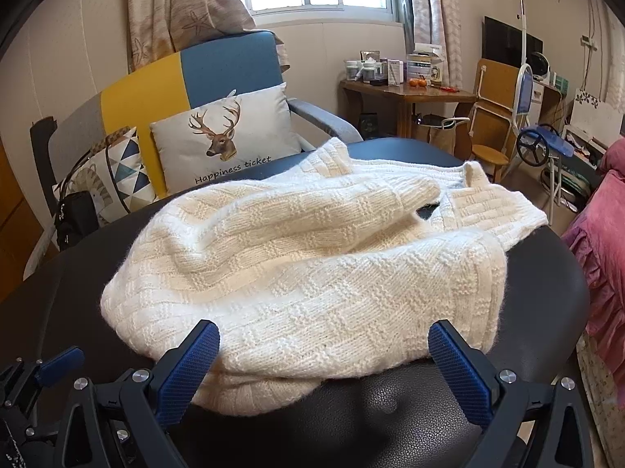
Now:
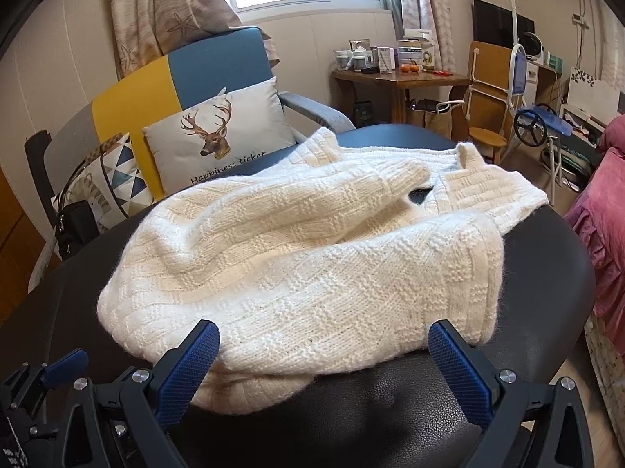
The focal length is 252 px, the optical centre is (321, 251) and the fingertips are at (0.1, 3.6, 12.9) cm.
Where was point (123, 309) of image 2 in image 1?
[129, 305]
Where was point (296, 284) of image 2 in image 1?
[310, 290]
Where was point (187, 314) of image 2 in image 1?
[197, 314]
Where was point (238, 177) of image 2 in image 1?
[250, 181]
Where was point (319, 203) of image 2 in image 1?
[334, 213]
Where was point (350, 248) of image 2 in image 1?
[364, 259]
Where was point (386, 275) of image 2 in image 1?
[397, 286]
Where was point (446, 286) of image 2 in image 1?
[453, 299]
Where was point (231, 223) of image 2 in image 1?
[246, 226]
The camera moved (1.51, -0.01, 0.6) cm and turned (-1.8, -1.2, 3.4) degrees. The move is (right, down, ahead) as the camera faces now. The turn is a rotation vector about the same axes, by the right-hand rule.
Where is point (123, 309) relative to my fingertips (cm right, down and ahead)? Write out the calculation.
Match in image 1: (129, 305)
Lens distortion: too large to triangulate
Estimated depth: about 16.4 cm
Right of the camera: about -17.2 cm
Down from the camera: about 5.0 cm
From the fingertips = (right, down, depth) - fingertips = (-17.2, 5.0, 16.4) - (0.1, 3.6, 12.9) = (-17.3, 1.4, 3.5) cm
Between the fingers? no
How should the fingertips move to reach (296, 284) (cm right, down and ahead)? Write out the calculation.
Match in image 1: (310, 290)
Lens distortion: small
Without the rotation = (310, 290) rotated by (1.8, 1.2, -3.4) degrees = (317, 282)
Disparity in x = 317 - 296 = 21 px
Pixels from centre = 317 - 321 = -4 px
Depth = (focal length * move right - pixels from centre * move ahead) / disparity = (252 * 1.51 - (-4) * 0.6) / 21 = (380.52 - (-2.4)) / 21 = 382.92 / 21 = 18.2 cm
Right of the camera = (x - centre x) * depth / focal length = (296 - 321) * 18.2 / 252 = -1.8 cm
Down from the camera = (y - centre y) * depth / focal length = (284 - 251) * 18.2 / 252 = 2.4 cm
From the fingertips = (right, down, depth) - fingertips = (-1.8, 2.4, 18.2) - (0.1, 3.6, 12.9) = (-1.9, -1.2, 5.3) cm
Between the fingers? no
